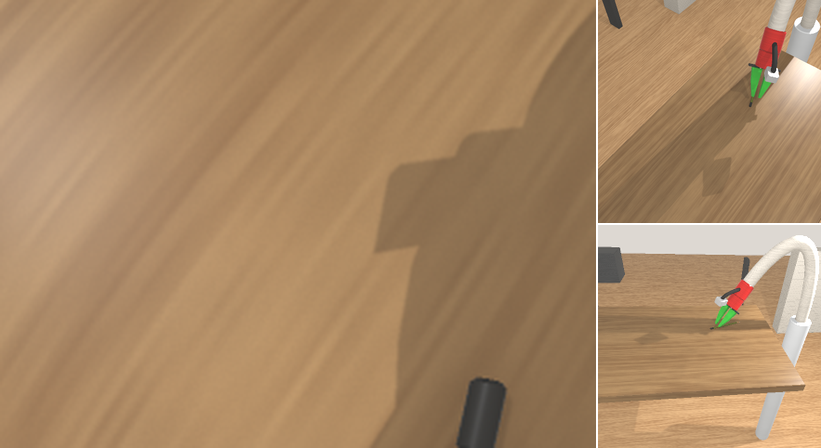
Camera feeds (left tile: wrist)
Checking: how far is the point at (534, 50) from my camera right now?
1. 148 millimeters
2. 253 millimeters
1
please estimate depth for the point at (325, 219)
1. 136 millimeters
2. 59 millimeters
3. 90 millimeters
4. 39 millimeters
1
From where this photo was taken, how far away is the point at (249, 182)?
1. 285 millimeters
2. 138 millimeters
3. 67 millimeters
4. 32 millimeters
2
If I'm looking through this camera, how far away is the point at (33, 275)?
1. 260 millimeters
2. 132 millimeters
2
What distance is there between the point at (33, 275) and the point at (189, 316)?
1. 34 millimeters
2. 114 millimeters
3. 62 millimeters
1
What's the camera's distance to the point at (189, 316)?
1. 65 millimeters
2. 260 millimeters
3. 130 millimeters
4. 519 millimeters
3
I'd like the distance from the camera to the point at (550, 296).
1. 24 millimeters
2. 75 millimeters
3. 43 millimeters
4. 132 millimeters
4
